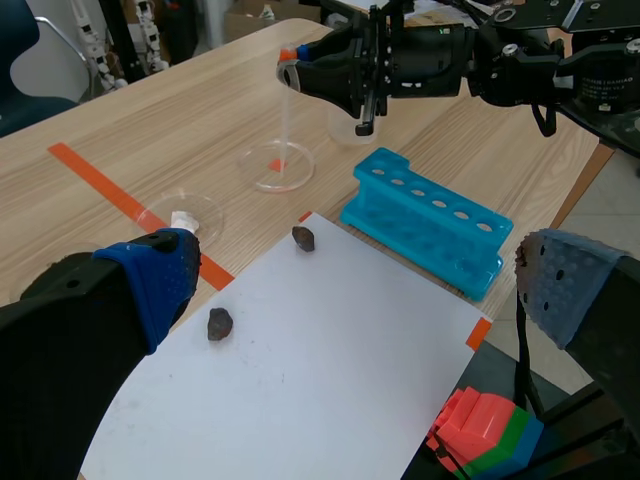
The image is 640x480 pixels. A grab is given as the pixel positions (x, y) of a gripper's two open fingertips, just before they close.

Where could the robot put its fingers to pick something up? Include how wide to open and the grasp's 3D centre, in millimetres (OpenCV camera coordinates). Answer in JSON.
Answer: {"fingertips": [[479, 463], [497, 387]], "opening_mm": 62, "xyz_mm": [125, 133, 295]}

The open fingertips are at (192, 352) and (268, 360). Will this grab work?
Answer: No

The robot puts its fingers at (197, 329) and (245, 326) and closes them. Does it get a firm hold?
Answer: Yes

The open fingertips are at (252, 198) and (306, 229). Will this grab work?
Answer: No

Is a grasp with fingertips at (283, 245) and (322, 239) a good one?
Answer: Yes

